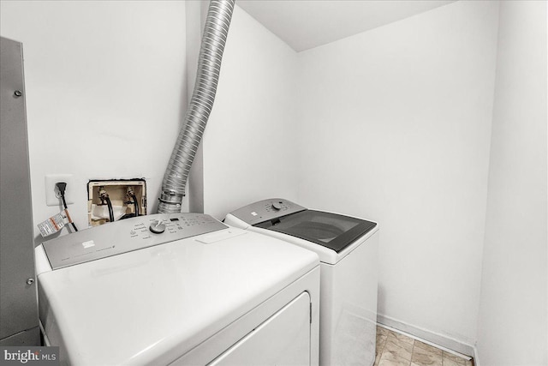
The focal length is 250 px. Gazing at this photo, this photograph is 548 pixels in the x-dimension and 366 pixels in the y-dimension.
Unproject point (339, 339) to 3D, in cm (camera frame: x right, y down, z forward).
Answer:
(27, 64, 104)

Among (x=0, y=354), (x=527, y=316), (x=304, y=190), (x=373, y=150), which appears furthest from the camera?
(x=304, y=190)

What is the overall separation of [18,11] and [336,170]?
1.87m

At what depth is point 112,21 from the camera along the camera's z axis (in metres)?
1.14

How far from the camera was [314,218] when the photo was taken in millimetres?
1534

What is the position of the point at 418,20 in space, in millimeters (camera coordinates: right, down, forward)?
(925, -1043, 1624)

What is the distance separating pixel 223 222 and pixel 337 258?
26.6 inches

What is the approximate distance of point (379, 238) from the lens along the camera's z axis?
1.86 m

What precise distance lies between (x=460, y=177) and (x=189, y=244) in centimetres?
160

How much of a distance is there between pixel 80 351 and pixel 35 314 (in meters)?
0.21

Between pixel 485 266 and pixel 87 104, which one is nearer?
pixel 87 104

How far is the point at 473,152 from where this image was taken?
1507mm

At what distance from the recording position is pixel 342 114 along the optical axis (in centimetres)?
196

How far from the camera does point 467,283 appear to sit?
1.57 metres

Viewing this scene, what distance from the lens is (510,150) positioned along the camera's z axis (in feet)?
3.51

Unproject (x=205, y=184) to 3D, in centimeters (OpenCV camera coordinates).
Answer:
(-39, 1, 142)

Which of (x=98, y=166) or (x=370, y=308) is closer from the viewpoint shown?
(x=98, y=166)

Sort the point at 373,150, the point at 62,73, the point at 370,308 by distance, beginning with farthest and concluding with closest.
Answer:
the point at 373,150 > the point at 370,308 > the point at 62,73

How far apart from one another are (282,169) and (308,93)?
68 centimetres

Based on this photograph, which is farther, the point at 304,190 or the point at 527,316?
the point at 304,190

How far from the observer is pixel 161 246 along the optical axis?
95 centimetres

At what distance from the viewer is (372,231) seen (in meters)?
1.36

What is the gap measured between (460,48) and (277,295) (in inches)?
69.1
